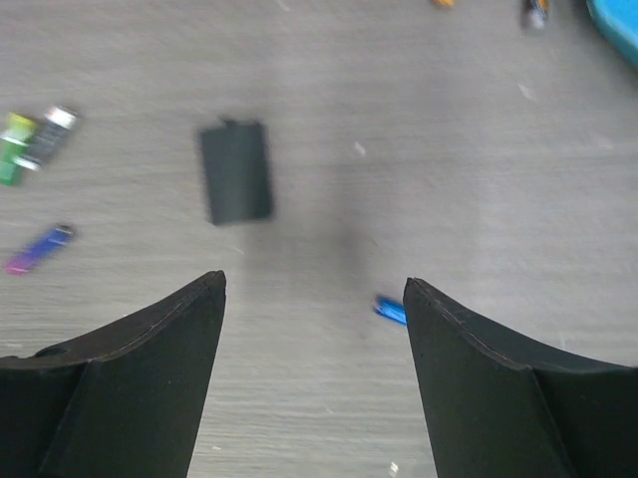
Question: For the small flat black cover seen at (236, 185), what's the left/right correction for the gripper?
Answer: 1.8 in left, approximately.

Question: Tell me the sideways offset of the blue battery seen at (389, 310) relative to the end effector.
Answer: Approximately 1.6 in right.

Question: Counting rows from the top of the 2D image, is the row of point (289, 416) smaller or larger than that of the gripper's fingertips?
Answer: The row number is larger for point (289, 416).

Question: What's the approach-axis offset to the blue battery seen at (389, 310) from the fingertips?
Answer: Approx. 1.1 in.

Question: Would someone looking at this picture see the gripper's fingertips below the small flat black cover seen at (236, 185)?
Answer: Yes.

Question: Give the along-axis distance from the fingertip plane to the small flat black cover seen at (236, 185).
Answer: 3.3 in along the approach axis.

